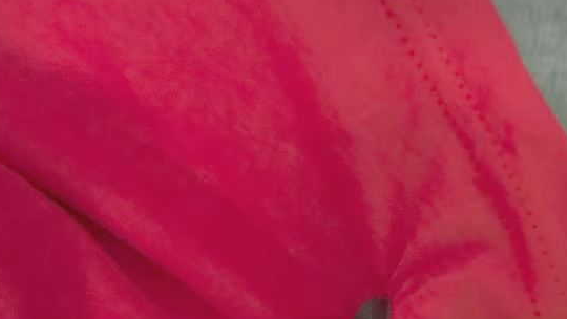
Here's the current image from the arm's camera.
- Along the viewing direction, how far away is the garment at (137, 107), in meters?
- 0.110 m
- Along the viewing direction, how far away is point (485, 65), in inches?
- 3.5 in
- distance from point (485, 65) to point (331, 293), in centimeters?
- 5.1 cm
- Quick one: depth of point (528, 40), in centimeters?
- 9.1 cm
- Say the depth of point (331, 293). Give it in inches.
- 3.9 in
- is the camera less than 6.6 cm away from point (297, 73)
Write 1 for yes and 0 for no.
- 0
